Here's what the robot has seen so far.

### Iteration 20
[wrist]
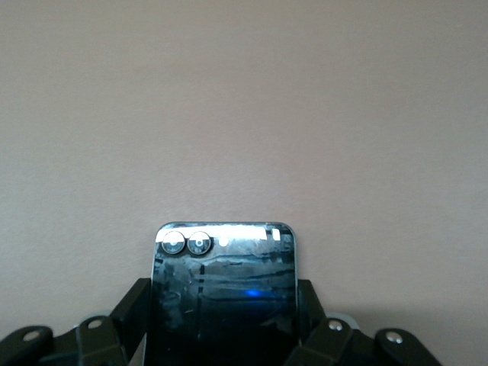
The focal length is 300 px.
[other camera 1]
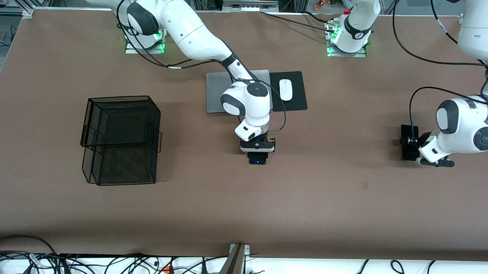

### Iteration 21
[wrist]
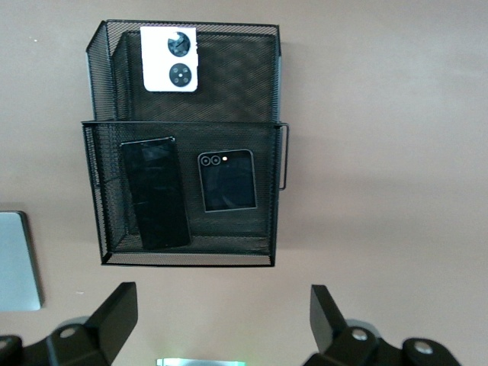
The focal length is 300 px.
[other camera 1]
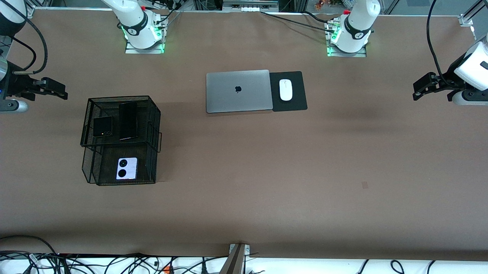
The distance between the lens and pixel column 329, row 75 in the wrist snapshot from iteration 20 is 19.0 centimeters.
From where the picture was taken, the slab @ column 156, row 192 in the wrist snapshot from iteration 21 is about 39.7 centimeters away.
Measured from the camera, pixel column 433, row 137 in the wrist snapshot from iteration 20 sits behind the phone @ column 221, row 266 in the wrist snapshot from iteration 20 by 2.9 centimeters.
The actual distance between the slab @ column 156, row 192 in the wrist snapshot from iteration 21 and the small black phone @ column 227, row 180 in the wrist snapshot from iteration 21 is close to 9.6 centimeters.
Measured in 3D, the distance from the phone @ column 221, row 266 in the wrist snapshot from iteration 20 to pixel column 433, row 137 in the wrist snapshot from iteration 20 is 14.5 centimeters.
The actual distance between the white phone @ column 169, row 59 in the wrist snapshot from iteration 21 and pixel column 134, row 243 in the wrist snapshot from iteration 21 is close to 27.9 centimeters.
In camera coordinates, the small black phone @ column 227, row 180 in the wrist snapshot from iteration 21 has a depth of 39.1 centimeters.
